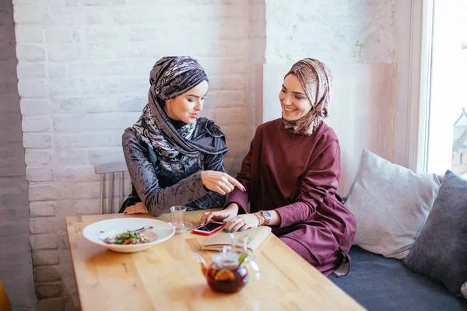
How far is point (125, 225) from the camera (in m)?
1.847
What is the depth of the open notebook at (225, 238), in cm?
176.4
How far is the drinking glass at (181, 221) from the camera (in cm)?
193.5
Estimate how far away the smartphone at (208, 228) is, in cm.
192.8
